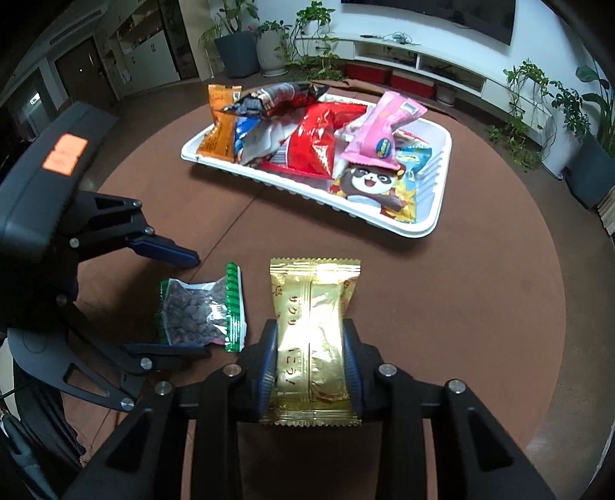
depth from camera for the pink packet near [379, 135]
165 millimeters
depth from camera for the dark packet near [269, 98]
164 millimeters
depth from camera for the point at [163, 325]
136 millimeters
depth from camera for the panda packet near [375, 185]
169 millimeters
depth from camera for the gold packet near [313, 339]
102 millimeters
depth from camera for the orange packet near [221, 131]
201 millimeters
